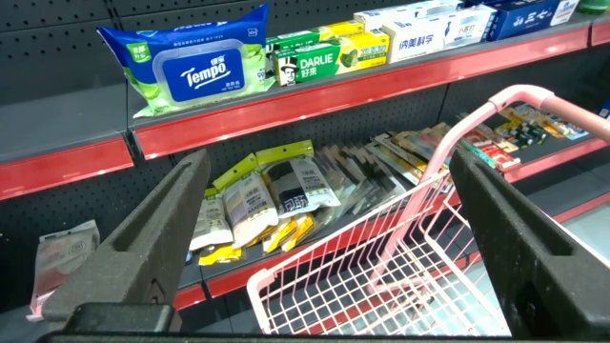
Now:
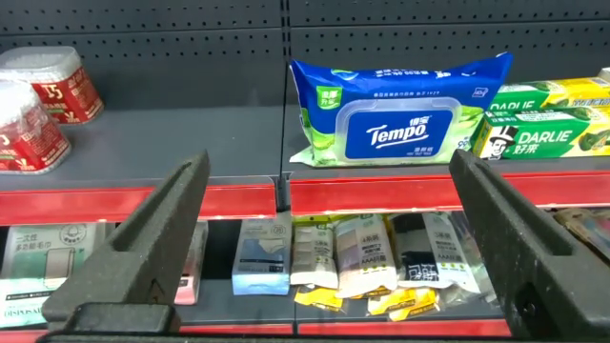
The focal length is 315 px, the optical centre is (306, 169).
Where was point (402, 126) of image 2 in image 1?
[207, 66]
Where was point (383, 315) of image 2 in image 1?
[277, 250]
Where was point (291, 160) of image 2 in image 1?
[134, 116]
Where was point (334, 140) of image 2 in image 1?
[159, 88]
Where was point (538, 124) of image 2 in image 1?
[309, 52]
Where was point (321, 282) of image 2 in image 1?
[218, 240]
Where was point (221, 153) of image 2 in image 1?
[70, 126]
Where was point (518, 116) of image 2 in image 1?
[296, 50]
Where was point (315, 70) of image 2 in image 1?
[122, 33]
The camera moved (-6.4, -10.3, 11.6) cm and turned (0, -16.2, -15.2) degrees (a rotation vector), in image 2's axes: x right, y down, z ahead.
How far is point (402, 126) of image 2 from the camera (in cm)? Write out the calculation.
Same point in image 1: (207, 66)
Lens distortion: small
With the camera's turn undone = (207, 66) rotated by (0, 16.2, 15.2) degrees = (327, 59)
Shift in x = 327 - 402 = -75 px
Pixels from centre = 327 - 306 = 21 px
Depth = (focal length × move right - pixels from centre × move ahead) / shift = (315 × (-6.4) - 21 × 11.6) / (-75) = (-2016 - 243.6) / (-75) = -2259.6 / (-75) = 30.1 cm
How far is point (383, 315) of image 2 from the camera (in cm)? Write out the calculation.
Same point in image 1: (277, 250)
Lens distortion: small
With the camera's turn undone = (277, 250) rotated by (0, 16.2, 15.2) degrees = (345, 252)
Shift in y = 252 - 315 = -63 px
Pixels from centre = 252 - 169 = 83 px
Depth = (focal length × move down - pixels from centre × move ahead) / shift = (315 × (-10.3) - 83 × 11.6) / (-63) = (-3244.5 - 962.8) / (-63) = -4207.3 / (-63) = 66.8 cm
